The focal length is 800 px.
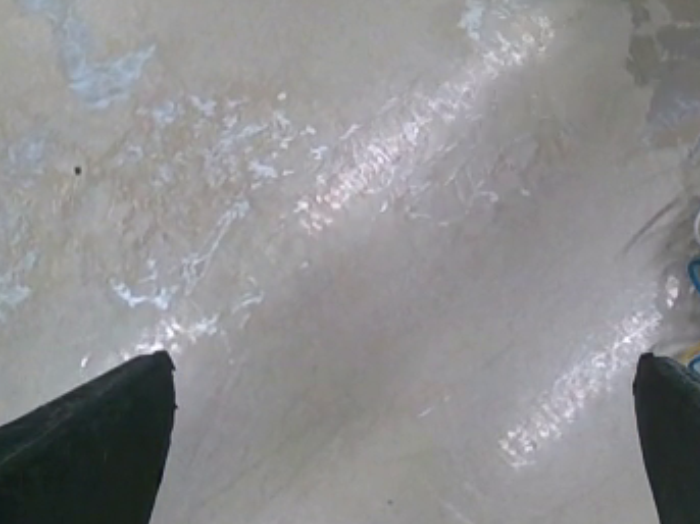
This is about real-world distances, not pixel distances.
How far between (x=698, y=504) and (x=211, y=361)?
0.205m

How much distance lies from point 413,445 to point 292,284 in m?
0.073

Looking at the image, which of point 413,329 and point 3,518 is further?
point 413,329

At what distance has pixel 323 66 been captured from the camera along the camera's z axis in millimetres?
295

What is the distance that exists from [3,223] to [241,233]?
8.1 cm

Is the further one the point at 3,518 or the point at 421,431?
the point at 421,431

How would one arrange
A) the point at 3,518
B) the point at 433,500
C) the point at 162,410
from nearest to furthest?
1. the point at 3,518
2. the point at 162,410
3. the point at 433,500

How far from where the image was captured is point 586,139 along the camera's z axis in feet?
0.972

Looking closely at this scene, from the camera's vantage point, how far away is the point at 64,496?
110 mm

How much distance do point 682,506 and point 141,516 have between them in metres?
0.087

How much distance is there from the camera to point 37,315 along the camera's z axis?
0.289 meters

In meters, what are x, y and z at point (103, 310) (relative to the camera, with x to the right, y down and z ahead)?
(-0.085, 0.017, 0.290)

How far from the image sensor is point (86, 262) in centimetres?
29.1

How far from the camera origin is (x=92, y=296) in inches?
11.42

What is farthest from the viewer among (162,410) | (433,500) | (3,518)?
(433,500)

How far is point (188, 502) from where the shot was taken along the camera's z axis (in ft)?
0.943

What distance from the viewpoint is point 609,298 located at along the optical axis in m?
0.294

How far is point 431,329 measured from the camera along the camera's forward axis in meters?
0.292

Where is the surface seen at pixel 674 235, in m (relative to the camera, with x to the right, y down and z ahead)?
(0.126, -0.010, 0.295)

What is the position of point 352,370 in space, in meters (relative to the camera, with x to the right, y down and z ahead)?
(0.001, 0.039, 0.291)

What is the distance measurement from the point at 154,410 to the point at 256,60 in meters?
0.182

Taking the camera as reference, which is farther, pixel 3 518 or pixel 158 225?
pixel 158 225

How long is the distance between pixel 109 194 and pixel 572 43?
18.1 centimetres
